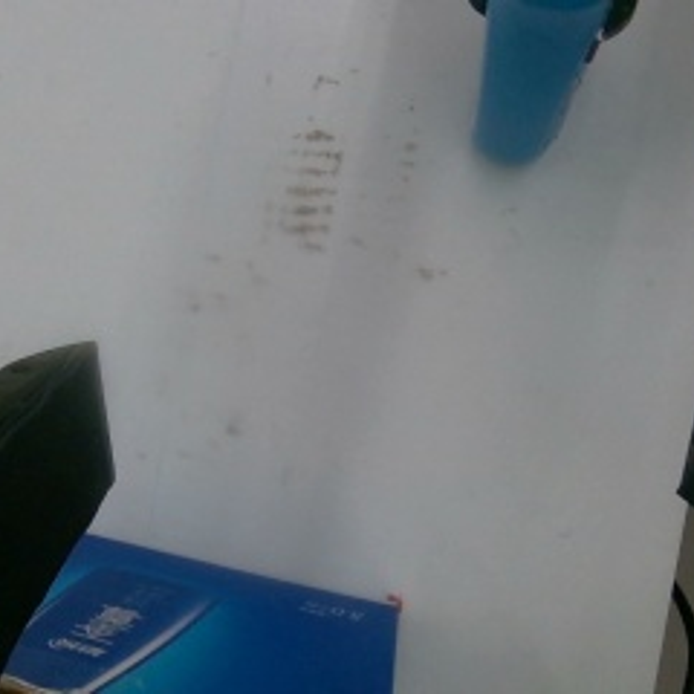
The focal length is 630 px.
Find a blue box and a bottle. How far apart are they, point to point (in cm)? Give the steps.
Blue box: at (160, 623), depth ≈ 28.2 cm
Bottle: at (542, 33), depth ≈ 22.4 cm
Offset in the image plane ≈ 28.2 cm
Depth offset = 28.2 - 22.4 = 5.8 cm
Distance = √(offset in the image plane² + depth offset²) = √(28.2² + 5.8²) = 28.8 cm
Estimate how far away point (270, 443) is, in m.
0.368
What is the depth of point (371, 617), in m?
0.334
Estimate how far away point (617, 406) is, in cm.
34.6
